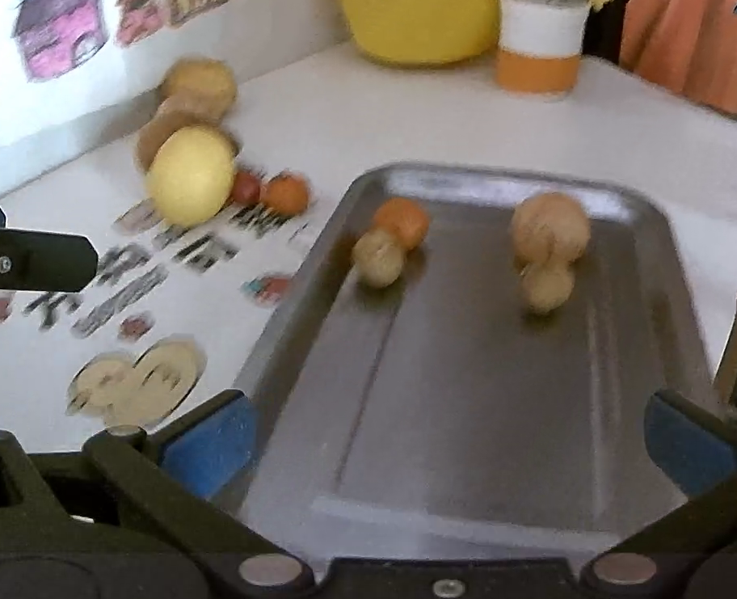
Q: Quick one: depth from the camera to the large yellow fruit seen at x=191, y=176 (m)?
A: 0.350 meters.
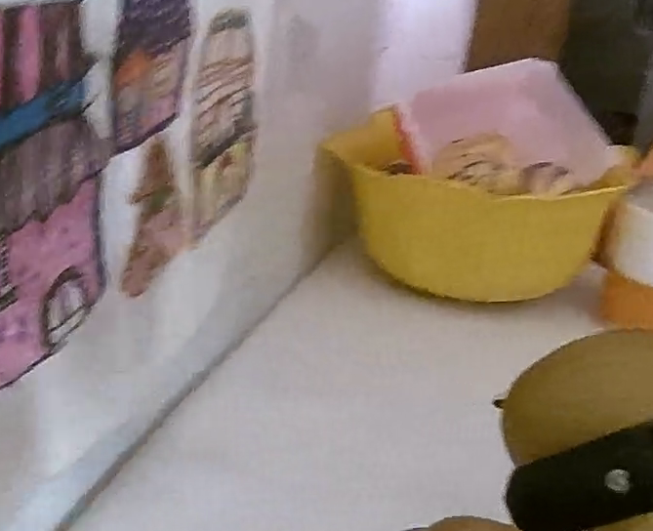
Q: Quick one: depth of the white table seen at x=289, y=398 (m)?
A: 0.357 meters.
